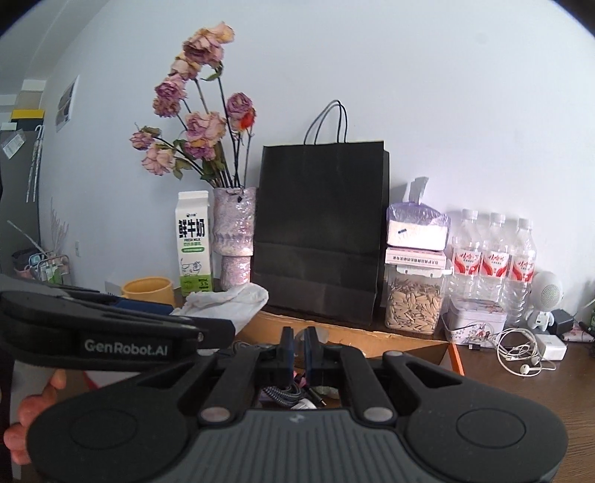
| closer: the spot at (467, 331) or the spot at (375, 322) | The spot at (467, 331). |
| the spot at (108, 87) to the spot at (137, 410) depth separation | 85.5 cm. |
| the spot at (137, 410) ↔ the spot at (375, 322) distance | 48.6 cm. |
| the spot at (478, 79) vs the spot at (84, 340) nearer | The spot at (84, 340). |
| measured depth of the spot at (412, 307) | 44.4 cm. |
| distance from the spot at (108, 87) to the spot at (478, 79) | 150.6 cm. |
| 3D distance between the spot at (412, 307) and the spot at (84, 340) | 46.1 cm. |
